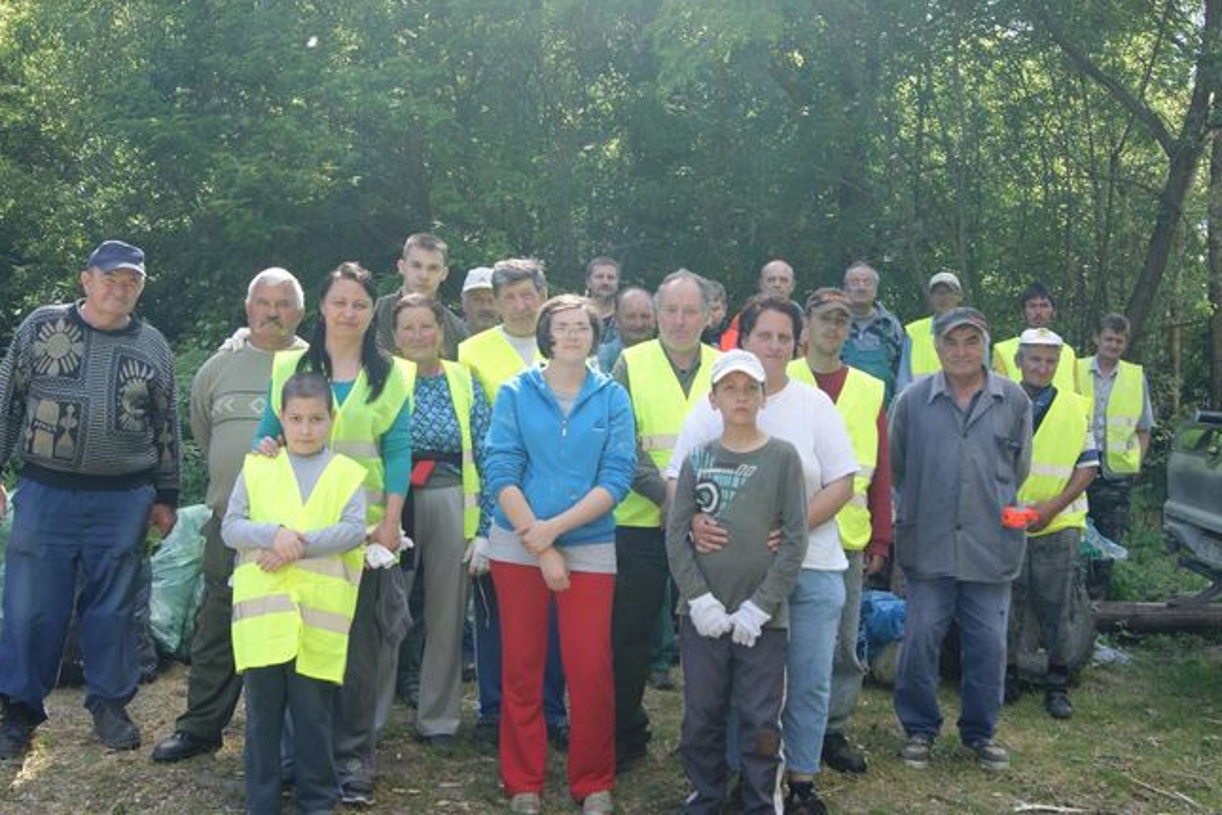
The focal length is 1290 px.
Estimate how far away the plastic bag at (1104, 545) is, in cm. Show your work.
Endpoints: (1086, 522), (1128, 558)
Physical size ≈ 34.1 cm
Size in the image = √((1128 - 1086)² + (558 - 522)²) = 55 px
Distance = focal length · physical size / size in the image = 1290 · 34.1 / 55 = 799.8 cm
